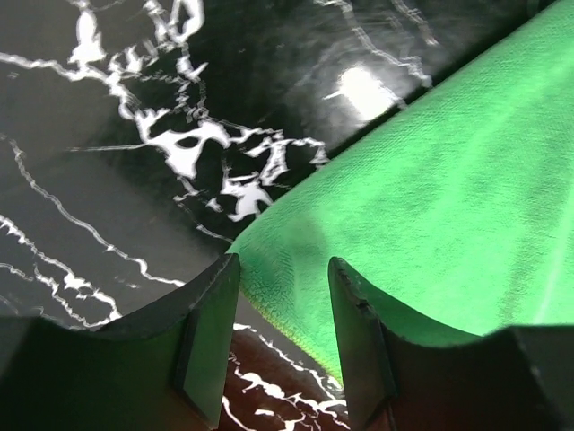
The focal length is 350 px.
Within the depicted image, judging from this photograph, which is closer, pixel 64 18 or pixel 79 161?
pixel 64 18

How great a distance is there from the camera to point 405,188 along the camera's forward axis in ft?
0.475

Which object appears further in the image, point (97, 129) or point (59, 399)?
point (97, 129)

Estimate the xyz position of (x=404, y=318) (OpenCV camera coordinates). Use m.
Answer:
(0.027, 0.023, 0.082)

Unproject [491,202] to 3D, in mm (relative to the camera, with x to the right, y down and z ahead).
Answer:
(88, -7, 151)

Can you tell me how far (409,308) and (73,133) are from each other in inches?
5.61

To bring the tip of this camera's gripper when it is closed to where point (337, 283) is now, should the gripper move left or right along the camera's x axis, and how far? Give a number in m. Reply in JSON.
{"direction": "right", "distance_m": 0.020}

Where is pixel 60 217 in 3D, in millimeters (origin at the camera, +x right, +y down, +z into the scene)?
(-103, 0, 157)

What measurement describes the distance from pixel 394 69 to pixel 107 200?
133 millimetres

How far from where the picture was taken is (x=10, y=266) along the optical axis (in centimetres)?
16.6

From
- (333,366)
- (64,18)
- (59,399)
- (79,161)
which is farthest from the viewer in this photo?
(333,366)

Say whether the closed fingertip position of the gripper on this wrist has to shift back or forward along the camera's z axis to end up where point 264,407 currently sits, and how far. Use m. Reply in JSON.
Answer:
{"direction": "forward", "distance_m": 0.062}

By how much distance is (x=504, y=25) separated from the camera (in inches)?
5.10

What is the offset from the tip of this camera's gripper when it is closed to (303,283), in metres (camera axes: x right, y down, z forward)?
(0.009, 0.010, 0.010)

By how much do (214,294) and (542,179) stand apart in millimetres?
143

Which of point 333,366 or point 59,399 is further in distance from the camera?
point 333,366

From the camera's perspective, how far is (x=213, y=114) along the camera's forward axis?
14.0 cm

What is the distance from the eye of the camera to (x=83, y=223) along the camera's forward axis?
0.158 metres

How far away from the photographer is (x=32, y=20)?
125 millimetres

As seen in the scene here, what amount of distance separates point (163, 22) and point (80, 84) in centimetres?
4.1

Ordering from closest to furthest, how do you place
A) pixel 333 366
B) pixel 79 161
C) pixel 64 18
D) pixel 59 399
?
pixel 59 399, pixel 64 18, pixel 79 161, pixel 333 366

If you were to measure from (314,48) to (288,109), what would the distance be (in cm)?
2.4

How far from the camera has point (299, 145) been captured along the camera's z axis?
146 mm

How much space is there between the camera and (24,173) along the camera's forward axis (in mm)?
148

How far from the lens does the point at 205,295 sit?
0.312ft

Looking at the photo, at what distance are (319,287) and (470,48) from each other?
0.380 ft

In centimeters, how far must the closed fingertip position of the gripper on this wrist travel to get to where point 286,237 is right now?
1.1
